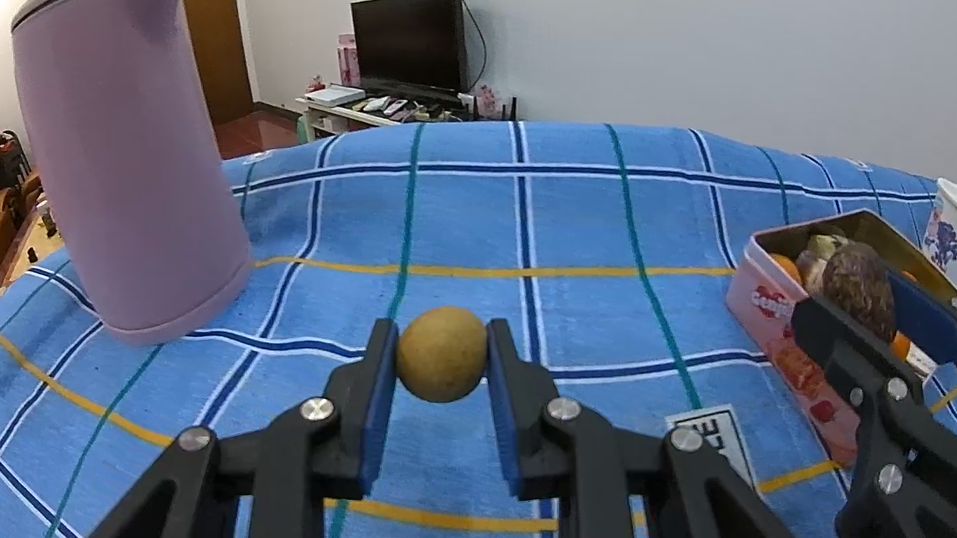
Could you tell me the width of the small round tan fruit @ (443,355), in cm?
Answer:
About 2.4 cm
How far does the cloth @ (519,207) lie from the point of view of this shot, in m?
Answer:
About 0.283 m
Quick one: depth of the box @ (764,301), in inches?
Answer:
About 7.1 in
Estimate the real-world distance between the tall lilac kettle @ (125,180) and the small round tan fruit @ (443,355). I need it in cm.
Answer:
About 20.0 cm
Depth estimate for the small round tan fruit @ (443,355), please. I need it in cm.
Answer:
About 10.2 cm
